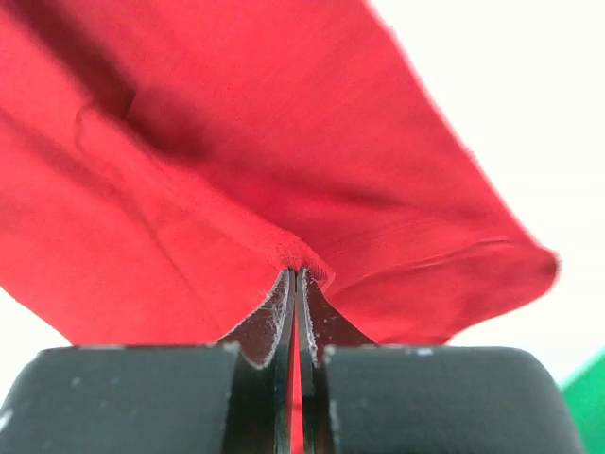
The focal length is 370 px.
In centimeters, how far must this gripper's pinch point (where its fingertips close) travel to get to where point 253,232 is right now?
5.2

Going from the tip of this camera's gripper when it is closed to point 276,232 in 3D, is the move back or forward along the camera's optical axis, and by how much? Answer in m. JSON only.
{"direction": "forward", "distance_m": 0.047}

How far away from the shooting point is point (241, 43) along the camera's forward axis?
17.2cm

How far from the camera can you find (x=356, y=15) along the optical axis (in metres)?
0.180

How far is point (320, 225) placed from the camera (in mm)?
205

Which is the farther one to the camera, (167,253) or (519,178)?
(519,178)

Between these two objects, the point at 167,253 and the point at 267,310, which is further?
the point at 167,253

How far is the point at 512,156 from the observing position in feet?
0.733

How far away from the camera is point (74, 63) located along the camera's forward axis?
159 millimetres

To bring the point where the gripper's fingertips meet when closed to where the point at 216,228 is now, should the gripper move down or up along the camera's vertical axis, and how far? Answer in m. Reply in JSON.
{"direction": "up", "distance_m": 0.020}

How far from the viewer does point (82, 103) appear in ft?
0.523

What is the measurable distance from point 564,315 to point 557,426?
0.964 ft

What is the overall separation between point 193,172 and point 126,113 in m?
0.041

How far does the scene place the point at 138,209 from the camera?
0.187m

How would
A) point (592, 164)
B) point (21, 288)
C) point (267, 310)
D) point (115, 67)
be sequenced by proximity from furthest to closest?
point (592, 164), point (21, 288), point (115, 67), point (267, 310)

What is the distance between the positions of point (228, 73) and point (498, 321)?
0.235 metres

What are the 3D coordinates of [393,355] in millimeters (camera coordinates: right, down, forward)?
(9, 12, 34)

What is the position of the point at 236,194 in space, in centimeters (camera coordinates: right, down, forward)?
(-3.4, -1.8, 19.5)

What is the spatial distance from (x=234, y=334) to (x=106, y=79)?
0.144m

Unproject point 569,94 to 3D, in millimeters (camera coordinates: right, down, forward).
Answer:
(161, -80, 219)

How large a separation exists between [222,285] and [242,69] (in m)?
0.114

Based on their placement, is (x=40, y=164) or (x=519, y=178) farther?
(x=519, y=178)

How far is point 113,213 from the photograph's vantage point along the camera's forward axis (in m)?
0.184

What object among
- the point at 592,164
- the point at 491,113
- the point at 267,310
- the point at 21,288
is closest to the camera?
the point at 267,310

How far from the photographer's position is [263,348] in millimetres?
76

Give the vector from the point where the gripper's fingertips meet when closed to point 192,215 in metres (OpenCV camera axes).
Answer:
(-0.055, -0.027, 0.045)

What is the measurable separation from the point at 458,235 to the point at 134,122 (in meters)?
0.187
